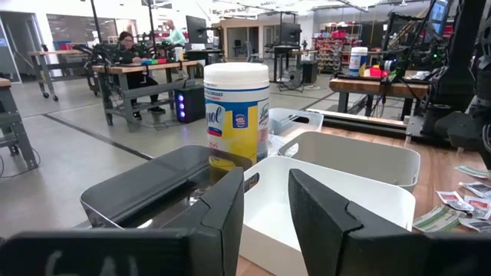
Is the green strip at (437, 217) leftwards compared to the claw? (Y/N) N
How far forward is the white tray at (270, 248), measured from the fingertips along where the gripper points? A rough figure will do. roughly 11 cm
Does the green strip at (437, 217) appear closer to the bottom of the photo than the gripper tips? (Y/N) Y
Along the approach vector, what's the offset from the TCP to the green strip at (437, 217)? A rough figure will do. roughly 21 cm
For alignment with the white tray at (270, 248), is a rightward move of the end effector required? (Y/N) Y
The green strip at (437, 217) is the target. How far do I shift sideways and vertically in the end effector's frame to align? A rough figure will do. right by 27 cm, down by 18 cm
